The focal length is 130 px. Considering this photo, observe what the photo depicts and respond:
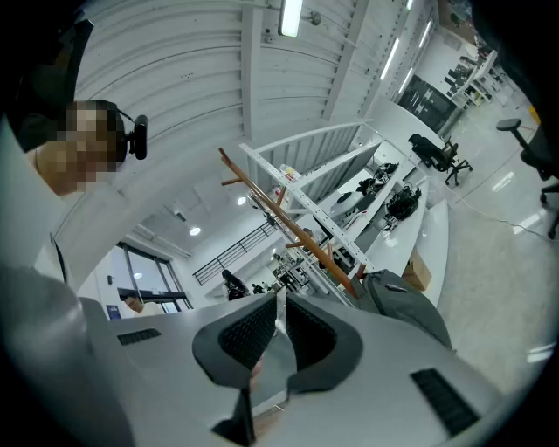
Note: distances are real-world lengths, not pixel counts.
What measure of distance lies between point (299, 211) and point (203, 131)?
1.565m

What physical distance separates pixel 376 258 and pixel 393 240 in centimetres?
23.8

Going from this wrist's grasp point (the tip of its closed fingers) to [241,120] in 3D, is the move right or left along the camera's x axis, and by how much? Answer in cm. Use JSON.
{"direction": "left", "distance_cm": 52.0}

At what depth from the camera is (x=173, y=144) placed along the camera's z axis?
3.662 ft

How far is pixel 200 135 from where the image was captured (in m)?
1.277

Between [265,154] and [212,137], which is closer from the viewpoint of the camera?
[265,154]

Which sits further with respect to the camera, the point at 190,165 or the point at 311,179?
the point at 190,165

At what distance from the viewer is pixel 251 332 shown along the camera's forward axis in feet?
0.238

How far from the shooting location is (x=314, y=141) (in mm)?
1230

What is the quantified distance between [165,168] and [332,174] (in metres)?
1.908

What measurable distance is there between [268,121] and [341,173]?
1431mm

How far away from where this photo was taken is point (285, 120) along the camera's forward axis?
1.899 metres

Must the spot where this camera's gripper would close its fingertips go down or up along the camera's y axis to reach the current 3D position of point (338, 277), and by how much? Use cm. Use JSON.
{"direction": "down", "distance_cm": 10.6}

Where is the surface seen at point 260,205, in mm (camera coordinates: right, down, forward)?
(-201, -238, 1340)

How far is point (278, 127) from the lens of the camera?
76.41 inches

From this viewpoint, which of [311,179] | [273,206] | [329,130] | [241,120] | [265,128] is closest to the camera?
[273,206]

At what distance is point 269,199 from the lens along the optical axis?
0.500 m

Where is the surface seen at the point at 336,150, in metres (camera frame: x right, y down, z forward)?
(0.848, -1.174, 1.727)

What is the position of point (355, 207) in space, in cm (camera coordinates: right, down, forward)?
(67.9, -19.4, 109.8)

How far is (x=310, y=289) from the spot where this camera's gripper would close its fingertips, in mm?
2935

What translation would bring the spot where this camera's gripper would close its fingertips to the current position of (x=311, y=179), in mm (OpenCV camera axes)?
(203, -364, 685)

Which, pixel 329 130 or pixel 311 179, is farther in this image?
pixel 329 130

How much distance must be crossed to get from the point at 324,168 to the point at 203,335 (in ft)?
3.244

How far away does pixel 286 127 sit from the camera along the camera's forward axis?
204.5cm

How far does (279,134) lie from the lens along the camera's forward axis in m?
2.099

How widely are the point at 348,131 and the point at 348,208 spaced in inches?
49.40

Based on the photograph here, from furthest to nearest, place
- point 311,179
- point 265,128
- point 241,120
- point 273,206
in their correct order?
point 265,128 → point 241,120 → point 311,179 → point 273,206
